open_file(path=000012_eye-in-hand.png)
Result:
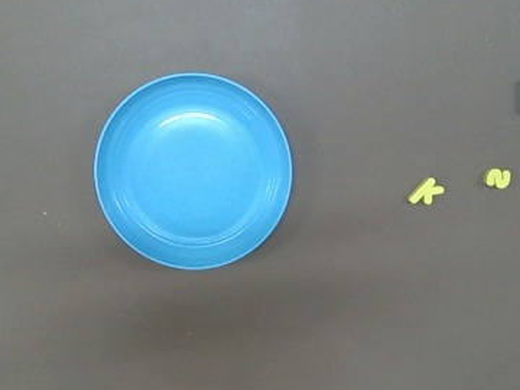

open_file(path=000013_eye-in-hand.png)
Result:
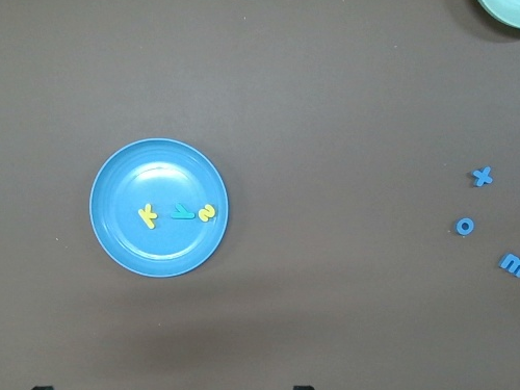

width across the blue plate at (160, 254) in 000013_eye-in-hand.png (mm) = 199
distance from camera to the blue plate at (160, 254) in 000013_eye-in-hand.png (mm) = 598
